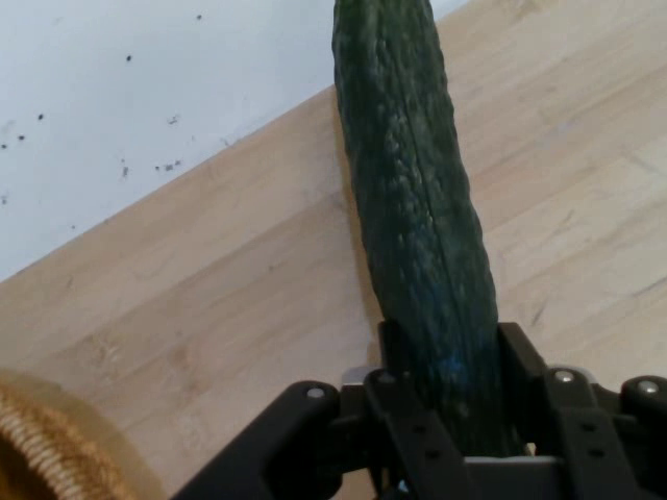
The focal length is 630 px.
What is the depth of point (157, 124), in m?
0.318
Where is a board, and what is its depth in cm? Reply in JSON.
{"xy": [207, 302], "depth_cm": 27.8}
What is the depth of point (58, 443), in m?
0.200
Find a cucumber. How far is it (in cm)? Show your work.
Position in the image: (417, 207)
Edges: (363, 241), (477, 216)
Size in pixels = sqrt((477 - 363)^2 + (241 - 216)^2) = 117 px
Physical size ≈ 3.3 cm
Depth = focal length * physical size / size in pixels = 630 * 3.3 / 117 = 17.8 cm
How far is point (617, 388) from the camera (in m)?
0.239
